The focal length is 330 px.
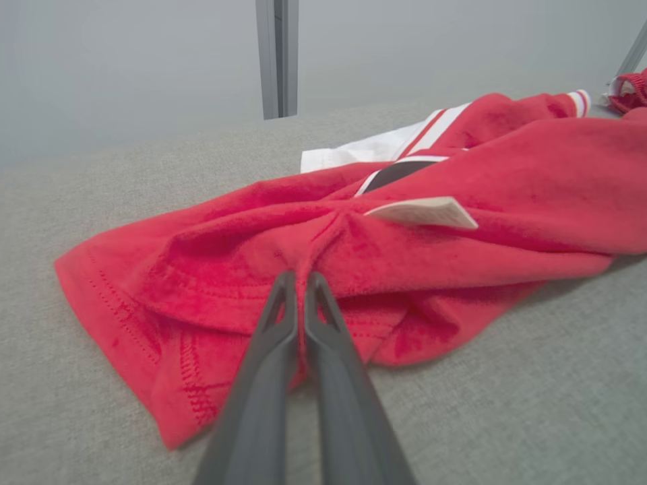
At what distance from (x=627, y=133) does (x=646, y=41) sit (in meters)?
1.083

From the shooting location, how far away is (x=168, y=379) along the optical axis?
10.2 cm

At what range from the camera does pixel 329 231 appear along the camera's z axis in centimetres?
10.6

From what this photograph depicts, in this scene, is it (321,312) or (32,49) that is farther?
(32,49)

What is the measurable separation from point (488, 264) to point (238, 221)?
0.284 feet

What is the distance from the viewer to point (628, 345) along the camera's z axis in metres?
0.145

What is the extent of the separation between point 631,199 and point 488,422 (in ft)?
0.369

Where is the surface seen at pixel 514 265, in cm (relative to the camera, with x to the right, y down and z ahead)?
(6.7, 0.8, 12.0)

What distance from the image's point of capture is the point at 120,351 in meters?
0.117

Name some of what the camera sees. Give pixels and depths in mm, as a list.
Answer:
- white label [424,213]: 108 mm

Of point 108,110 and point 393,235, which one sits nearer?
point 393,235

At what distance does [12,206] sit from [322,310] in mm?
243

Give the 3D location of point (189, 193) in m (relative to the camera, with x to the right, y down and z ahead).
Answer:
(-0.087, -0.032, 0.212)

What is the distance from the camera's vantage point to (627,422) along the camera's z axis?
0.406 ft

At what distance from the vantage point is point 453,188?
129mm

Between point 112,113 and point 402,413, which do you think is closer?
point 402,413

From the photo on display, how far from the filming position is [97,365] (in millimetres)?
125

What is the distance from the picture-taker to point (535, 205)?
13.3 cm
